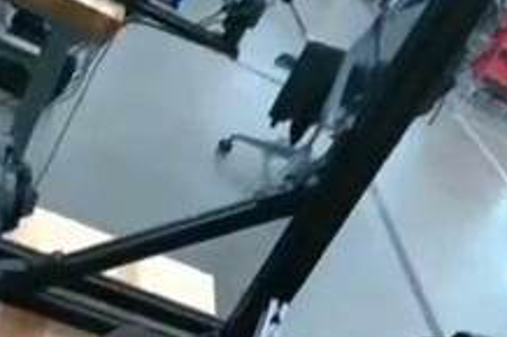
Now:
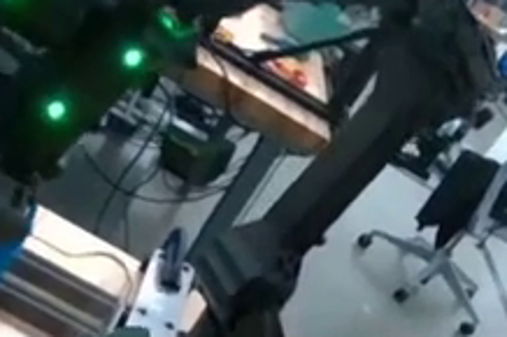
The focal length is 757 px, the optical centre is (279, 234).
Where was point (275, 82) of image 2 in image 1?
out of view
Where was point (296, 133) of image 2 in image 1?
[86, 17]
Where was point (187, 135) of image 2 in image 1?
[20, 51]
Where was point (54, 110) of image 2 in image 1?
out of view
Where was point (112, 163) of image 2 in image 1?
out of view
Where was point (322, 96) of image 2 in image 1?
out of view
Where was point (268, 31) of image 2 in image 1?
out of view
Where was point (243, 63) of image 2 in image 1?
out of view
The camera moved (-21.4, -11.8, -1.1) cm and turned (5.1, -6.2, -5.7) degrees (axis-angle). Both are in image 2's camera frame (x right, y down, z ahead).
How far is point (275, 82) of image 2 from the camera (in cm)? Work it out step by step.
Match in image 1: out of view, so can't triangulate
Estimated depth: about 176.0 cm
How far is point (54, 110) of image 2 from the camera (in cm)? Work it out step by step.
Match in image 1: out of view, so can't triangulate
Estimated depth: about 45.4 cm
